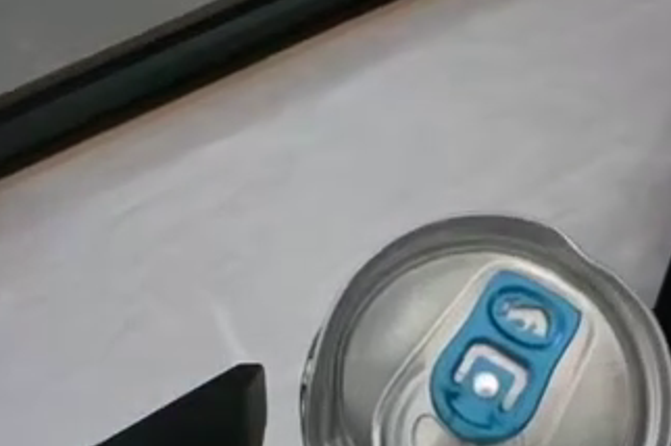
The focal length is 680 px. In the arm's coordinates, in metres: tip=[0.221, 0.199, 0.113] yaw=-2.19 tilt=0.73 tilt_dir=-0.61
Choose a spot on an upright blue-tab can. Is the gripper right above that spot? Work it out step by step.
Upright blue-tab can: pixel (490, 392)
Where the gripper would land: (449, 390)
Error right in the image ~ 0.003 m
Error up in the image ~ -0.005 m
Image right, in the arm's axes = (cos(yaw), sin(yaw)) = (cos(-2.19), sin(-2.19)) = (-0.580, -0.814)
Image up, in the arm's axes = (-sin(yaw), cos(yaw)) = (0.814, -0.580)
Move = error right * image right + error up * image up = 0.003 * (-0.580, -0.814) + (-0.005) * (0.814, -0.580) = (-0.006, 0.000) m
New position = tip + move = (0.221, 0.199) + (-0.006, 0.000) = (0.215, 0.199) m
Distance to move = sqrt((-0.006)**2 + 0.000**2) = 0.006 m
Lined up (within 0.02 m)? 0.006 < 0.02, so yes
